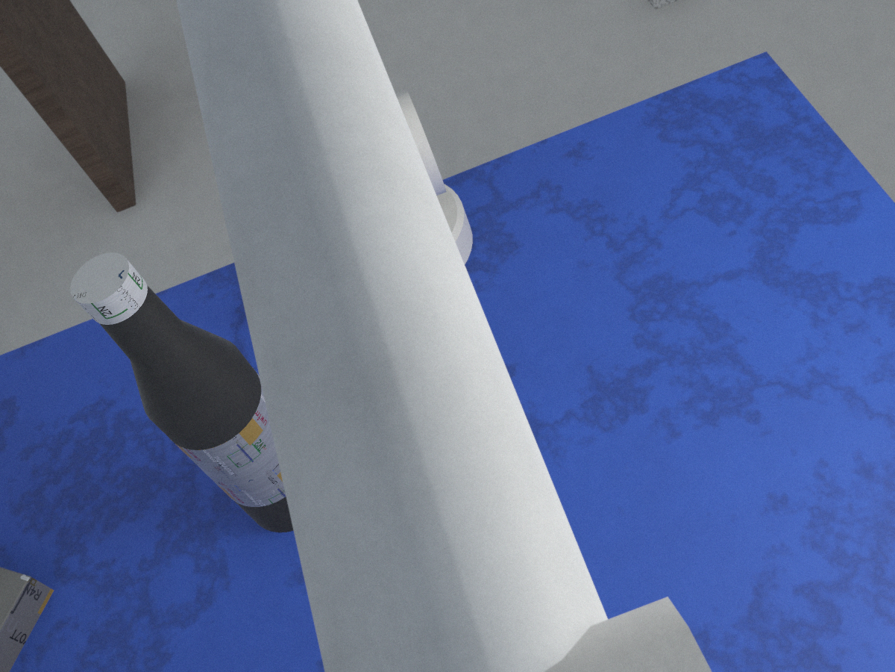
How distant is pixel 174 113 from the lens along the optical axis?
80.30 inches

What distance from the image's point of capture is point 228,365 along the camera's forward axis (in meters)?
0.494

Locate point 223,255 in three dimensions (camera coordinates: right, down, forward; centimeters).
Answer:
(-42.1, -15.0, 174.4)

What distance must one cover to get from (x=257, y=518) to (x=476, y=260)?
0.802 feet

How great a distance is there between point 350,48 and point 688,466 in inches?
14.88

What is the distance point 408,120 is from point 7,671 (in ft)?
1.423

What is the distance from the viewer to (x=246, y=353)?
694 millimetres

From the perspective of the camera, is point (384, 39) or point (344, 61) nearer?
point (344, 61)

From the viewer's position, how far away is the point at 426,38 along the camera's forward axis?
196.3 centimetres

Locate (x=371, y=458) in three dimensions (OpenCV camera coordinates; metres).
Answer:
(-0.015, 0.023, 0.179)

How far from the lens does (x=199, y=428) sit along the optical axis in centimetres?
49.2

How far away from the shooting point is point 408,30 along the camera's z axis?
199.5cm

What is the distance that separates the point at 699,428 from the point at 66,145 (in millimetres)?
1520

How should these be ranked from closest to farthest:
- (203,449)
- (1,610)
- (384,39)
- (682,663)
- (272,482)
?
1. (682,663)
2. (203,449)
3. (272,482)
4. (1,610)
5. (384,39)

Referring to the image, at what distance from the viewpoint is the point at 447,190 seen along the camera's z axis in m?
0.687

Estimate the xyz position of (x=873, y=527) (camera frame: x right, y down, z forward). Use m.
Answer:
(0.233, 0.104, 0.508)

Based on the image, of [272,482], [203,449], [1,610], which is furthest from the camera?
[1,610]

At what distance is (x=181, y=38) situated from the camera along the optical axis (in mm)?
2204

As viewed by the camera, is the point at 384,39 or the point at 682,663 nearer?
the point at 682,663

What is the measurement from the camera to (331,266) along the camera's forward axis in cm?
20.6

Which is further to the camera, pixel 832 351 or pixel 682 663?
pixel 832 351

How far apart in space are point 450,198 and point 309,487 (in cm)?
51.5

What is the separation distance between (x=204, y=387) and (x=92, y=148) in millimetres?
1445
